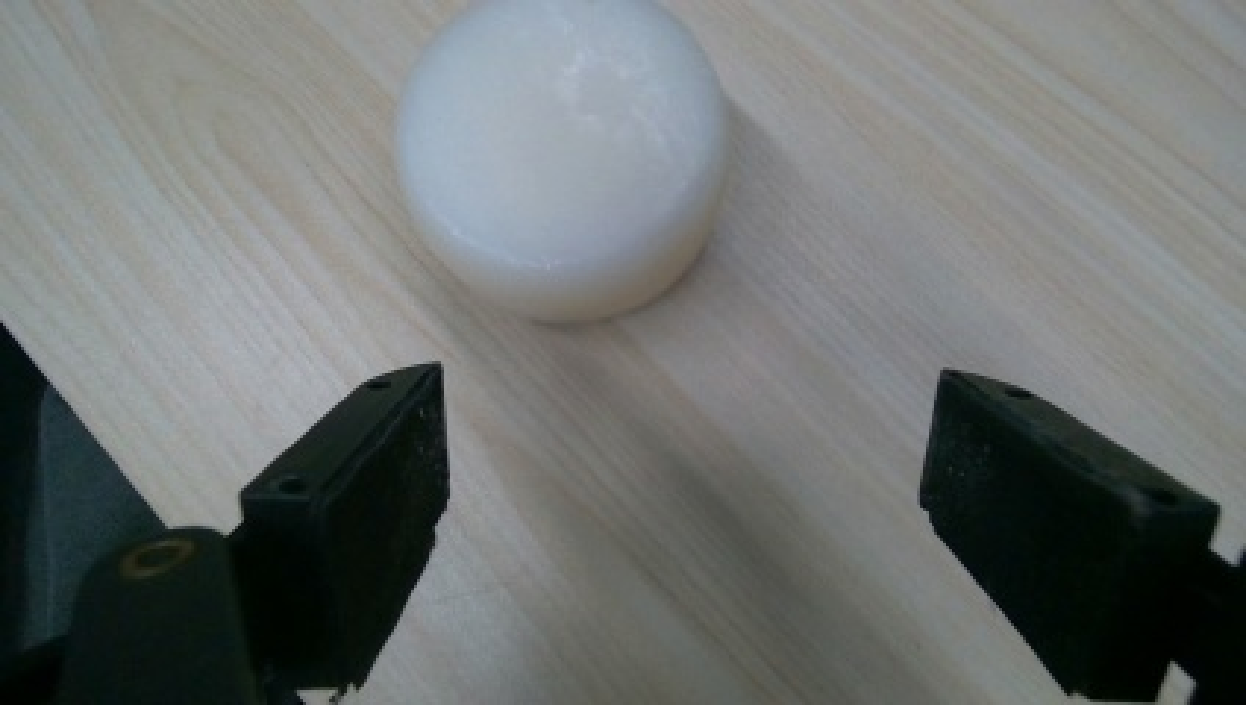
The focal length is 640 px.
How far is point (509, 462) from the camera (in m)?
0.14
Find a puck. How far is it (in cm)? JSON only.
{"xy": [565, 157], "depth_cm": 11.4}
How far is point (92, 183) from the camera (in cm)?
15.8
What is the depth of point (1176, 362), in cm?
14.3
